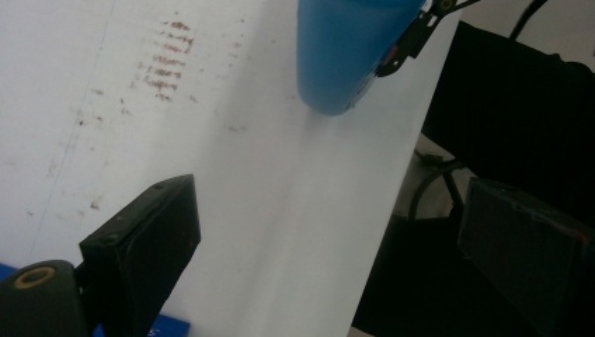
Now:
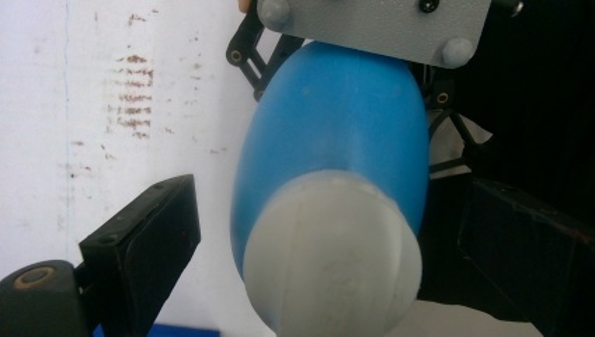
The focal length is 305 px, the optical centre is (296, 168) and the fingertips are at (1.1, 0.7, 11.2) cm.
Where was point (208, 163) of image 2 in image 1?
[224, 139]
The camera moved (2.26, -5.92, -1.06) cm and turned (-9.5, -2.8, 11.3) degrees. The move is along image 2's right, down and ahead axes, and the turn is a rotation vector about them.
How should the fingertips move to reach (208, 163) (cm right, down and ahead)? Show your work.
Match in image 1: (224, 139)
Lens distortion: small
Without the rotation = (224, 139) rotated by (9.5, 2.8, -11.3) degrees = (228, 101)
Parallax in y = 101 − 163 = -62 px
Pixels from centre = 101 − 168 = -67 px
Depth = (focal length × move down − pixels from centre × move ahead) / parallax = (305 × (-5.92) − (-67) × (-1.06)) / (-62) = (-1805.6 − 71.02) / (-62) = -1876.62 / (-62) = 30.3 cm
Right of the camera = (x − centre x) × depth / focal length = (208 − 296) × 30.3 / 305 = -8.7 cm
Down from the camera = (y − centre y) × depth / focal length = (163 − 168) × 30.3 / 305 = -0.5 cm
Offset = (right, down, depth) − fingertips = (-8.7, -0.5, 30.3) − (1.1, 0.7, 11.2) = (-9.8, -1.2, 19.1) cm
Between the fingers? no
